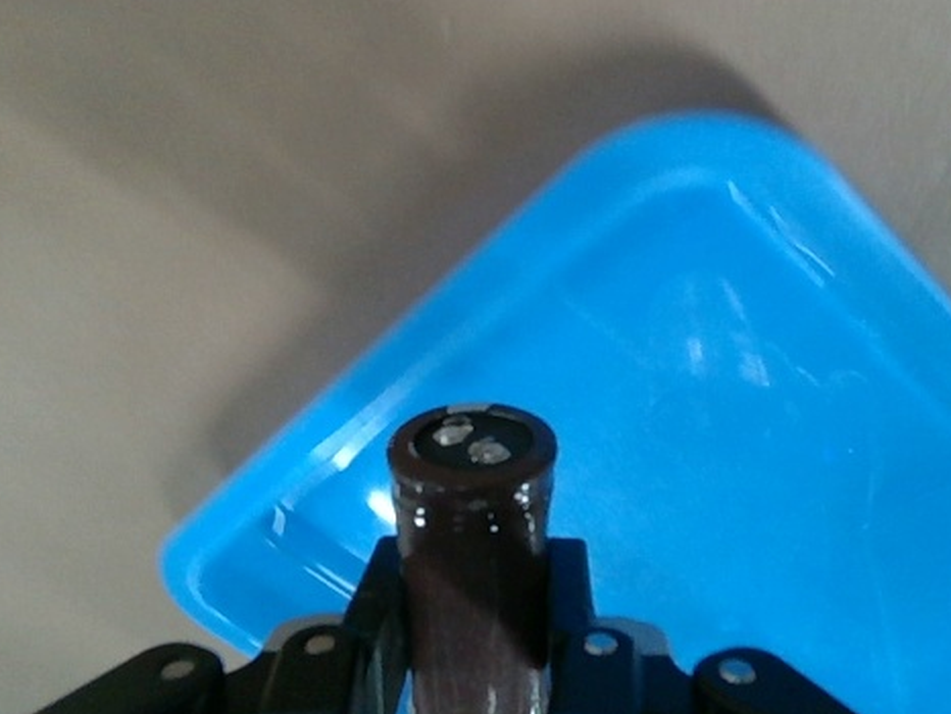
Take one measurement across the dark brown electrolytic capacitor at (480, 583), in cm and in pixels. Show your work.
Real size ≈ 2.5 cm
Endpoints: (403, 583), (549, 583)
Apparent size = 549 - 403 = 146 px
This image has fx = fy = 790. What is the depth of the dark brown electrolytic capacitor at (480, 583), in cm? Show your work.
Depth = focal length * real size / apparent size = 790 * 2.5 / 146 = 13.5 cm
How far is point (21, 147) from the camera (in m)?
0.216
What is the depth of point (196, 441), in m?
0.272
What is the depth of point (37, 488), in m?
0.303
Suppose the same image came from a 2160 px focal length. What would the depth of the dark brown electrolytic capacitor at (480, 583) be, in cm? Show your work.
Depth = focal length * real size / apparent size = 2160 * 2.5 / 146 = 37.0 cm
